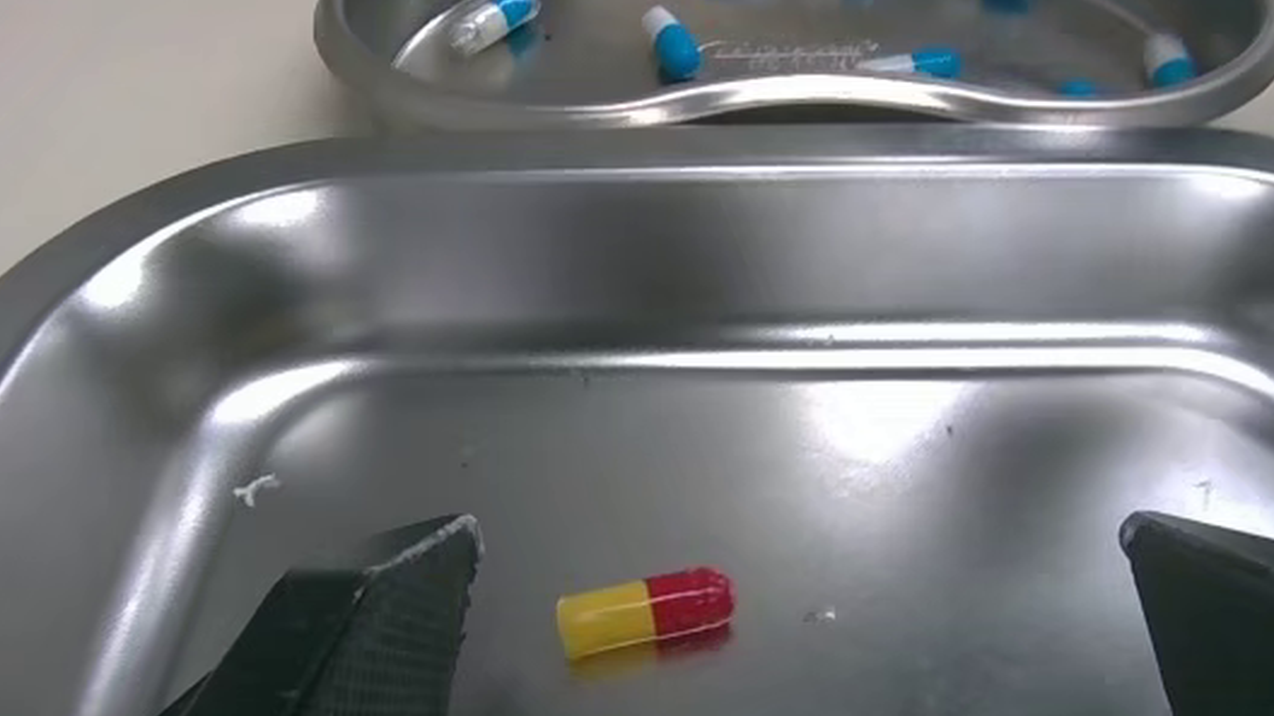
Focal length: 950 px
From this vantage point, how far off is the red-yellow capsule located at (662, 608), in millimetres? Looks like 115mm.
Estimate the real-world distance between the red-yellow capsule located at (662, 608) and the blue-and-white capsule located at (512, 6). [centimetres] Looks like 15.1cm.
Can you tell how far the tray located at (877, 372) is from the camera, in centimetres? 14.3cm from the camera.
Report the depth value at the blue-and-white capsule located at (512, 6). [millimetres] The depth is 203mm.
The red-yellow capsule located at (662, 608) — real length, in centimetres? close to 2.1cm
